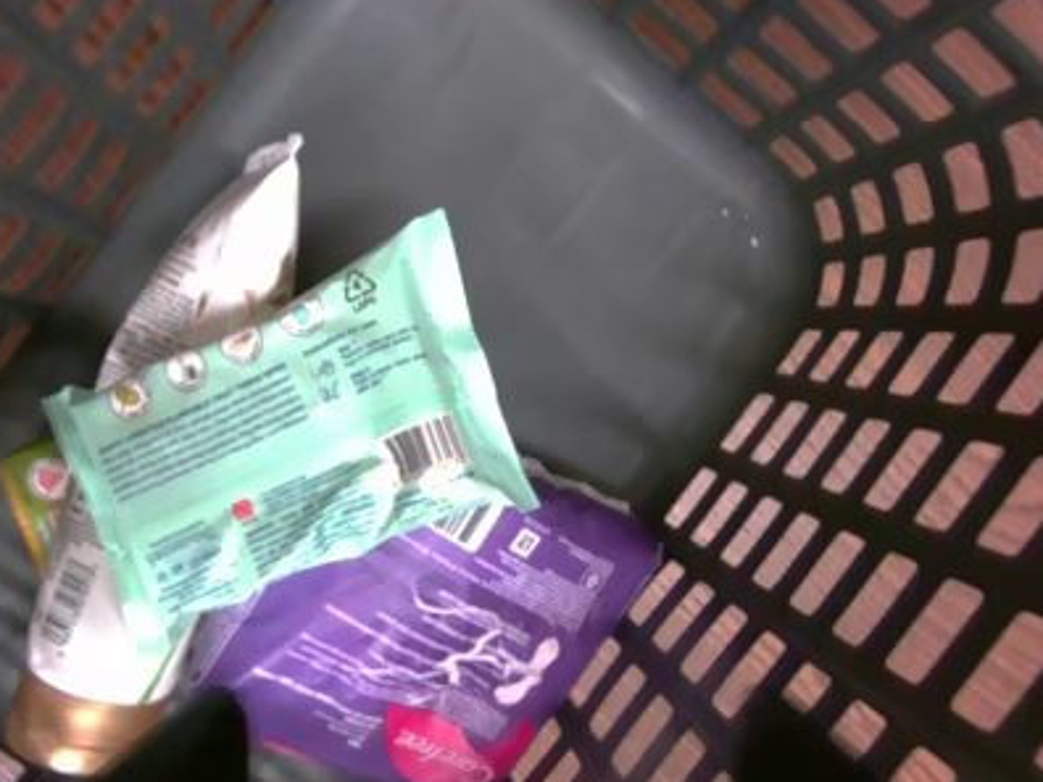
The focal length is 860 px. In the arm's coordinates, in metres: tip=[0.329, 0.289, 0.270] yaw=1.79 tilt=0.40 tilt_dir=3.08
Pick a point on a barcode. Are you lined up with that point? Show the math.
Barcode: pixel (425, 443)
Where the gripper would land: (412, 512)
Gap right in the image ≈ 0.003 m
Gap up in the image ≈ 0.020 m
Image right, in the arm's axes = (cos(yaw), sin(yaw)) = (cos(1.79), sin(1.79)) = (-0.217, 0.976)
Image up, in the arm's axes = (-sin(yaw), cos(yaw)) = (-0.976, -0.217)
Move = gap right × image right + gap up × image up = 0.003 × (-0.217, 0.976) + 0.020 × (-0.976, -0.217) = (-0.020, -0.001) m
New position = tip + move = (0.329, 0.289) + (-0.020, -0.001) = (0.309, 0.288) m
Length of the move = √((-0.020)² + (-0.001)²) = 0.02002 m
Lined up (within 0.02 m)? 0.02002 ≥ 0.02, so no
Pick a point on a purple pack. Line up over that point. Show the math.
Purple pack: pixel (401, 659)
Where the gripper would land: (412, 512)
Gap right in the image ≈ -0.002 m
Gap up in the image ≈ -0.053 m
Image right, in the arm's axes = (cos(yaw), sin(yaw)) = (cos(1.79), sin(1.79)) = (-0.217, 0.976)
Image up, in the arm's axes = (-sin(yaw), cos(yaw)) = (-0.976, -0.217)
Move = gap right × image right + gap up × image up = -0.002 × (-0.217, 0.976) + (-0.053) × (-0.976, -0.217) = (0.052, 0.010) m
New position = tip + move = (0.329, 0.289) + (0.052, 0.010) = (0.381, 0.299) m
Length of the move = √(0.052² + 0.010²) = 0.053 m
Lined up to begin with (within 0.02 m)? 0.053 ≥ 0.02, so no
